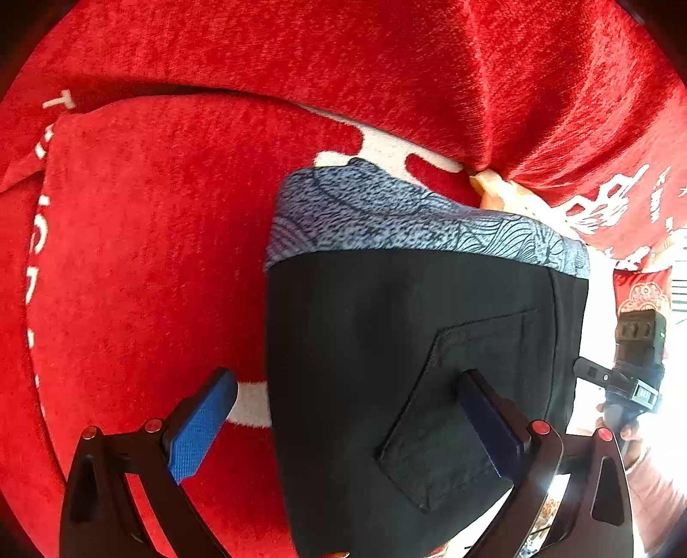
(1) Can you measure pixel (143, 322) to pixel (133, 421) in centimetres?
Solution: 6.1
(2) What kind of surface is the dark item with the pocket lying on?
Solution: Red fabric with white markings
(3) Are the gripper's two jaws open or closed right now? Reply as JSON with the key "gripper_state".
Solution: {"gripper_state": "open"}
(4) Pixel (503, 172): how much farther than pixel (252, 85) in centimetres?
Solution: 8.5
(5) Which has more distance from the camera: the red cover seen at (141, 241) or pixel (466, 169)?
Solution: pixel (466, 169)
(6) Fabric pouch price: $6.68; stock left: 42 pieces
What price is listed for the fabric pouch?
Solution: $6.68
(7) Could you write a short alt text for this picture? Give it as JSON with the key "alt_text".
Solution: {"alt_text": "A gripper with two jaws reaches toward a black fabric item with a patch pocket and a patterned blue-grey band, lying on red cloth with white markings."}
